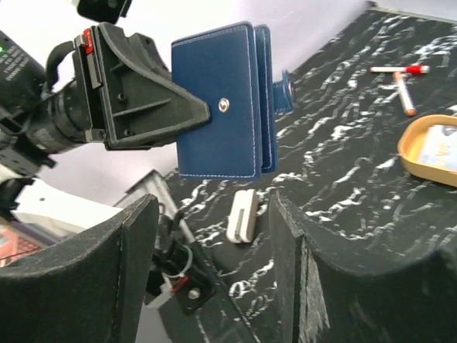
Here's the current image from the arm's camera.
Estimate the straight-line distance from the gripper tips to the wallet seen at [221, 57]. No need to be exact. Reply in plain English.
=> approx 12 cm
